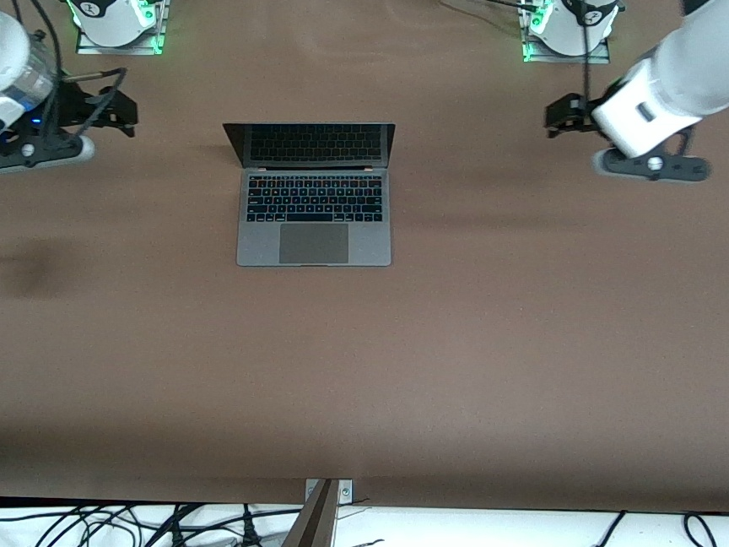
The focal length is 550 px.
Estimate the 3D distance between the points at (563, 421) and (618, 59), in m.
0.809
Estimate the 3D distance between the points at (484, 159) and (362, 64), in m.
0.344
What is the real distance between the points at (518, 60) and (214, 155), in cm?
71.2
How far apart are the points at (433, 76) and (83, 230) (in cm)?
81.5
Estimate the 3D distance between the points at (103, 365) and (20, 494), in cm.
24.8
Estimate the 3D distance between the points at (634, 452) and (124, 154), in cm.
114.7
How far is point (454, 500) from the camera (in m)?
0.959
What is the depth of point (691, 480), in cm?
96.8
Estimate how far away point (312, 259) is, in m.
1.086
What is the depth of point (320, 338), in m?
1.044
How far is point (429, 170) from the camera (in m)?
1.162
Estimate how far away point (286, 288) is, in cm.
107.7
